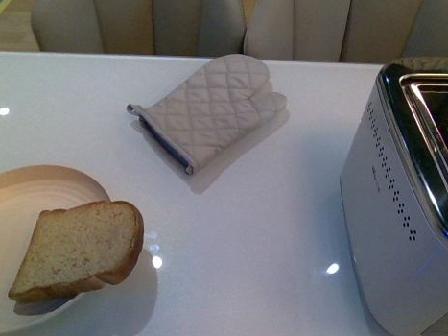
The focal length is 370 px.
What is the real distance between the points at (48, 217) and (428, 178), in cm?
41.0
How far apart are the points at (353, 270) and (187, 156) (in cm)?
26.1
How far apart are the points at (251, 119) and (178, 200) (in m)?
0.173
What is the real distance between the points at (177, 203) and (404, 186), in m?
0.296
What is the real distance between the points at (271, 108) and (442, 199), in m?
0.356
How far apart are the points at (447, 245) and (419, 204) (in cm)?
3.7
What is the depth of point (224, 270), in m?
0.461
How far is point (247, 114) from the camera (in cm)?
58.1
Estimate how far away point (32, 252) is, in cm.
43.0
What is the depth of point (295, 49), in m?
0.846
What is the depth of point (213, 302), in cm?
42.8
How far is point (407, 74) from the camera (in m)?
0.380
